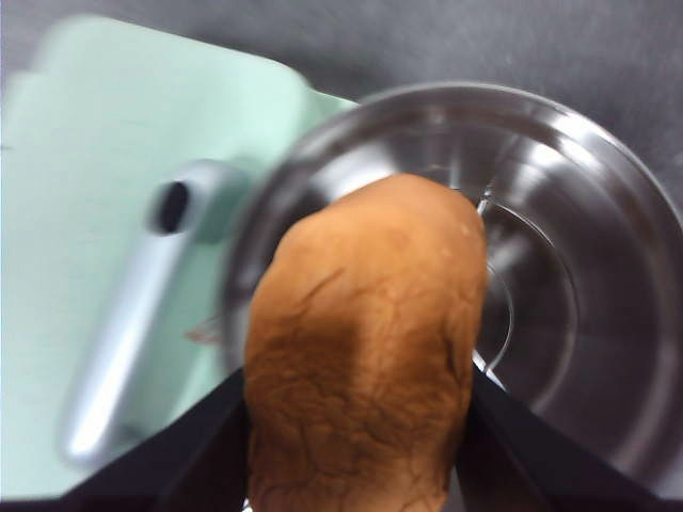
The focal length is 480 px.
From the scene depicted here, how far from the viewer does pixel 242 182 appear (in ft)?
0.686

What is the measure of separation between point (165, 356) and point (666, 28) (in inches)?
13.00

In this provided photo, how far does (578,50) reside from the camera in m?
0.291

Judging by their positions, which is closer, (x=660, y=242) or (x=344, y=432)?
(x=344, y=432)

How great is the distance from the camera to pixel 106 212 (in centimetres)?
23.6

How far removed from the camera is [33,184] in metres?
0.251

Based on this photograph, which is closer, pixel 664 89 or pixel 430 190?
pixel 430 190

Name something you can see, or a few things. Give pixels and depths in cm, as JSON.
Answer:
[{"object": "potato", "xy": [363, 347], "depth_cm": 8.1}]

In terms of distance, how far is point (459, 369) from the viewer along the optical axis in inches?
3.35

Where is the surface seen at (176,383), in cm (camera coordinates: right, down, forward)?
(-7.9, 5.9, 22.0)

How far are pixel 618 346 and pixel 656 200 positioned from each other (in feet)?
0.157

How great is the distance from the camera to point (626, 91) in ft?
0.926

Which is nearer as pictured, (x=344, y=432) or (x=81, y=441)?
(x=344, y=432)

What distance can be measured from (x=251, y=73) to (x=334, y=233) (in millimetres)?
170

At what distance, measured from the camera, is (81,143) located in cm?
24.6

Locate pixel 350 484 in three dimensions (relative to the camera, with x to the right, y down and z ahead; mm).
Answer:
(0, 40, 83)

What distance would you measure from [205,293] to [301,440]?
0.149 meters

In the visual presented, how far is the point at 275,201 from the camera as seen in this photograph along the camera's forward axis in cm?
15.8
